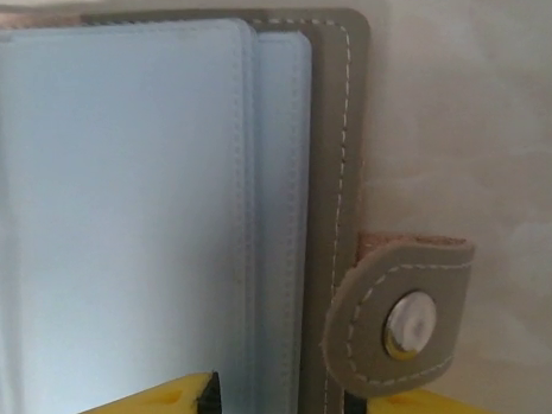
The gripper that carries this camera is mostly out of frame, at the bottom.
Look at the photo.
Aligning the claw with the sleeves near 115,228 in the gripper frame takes 3.4 centimetres left and 2.9 centimetres up.
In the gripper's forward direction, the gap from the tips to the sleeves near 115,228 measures 1.7 centimetres.
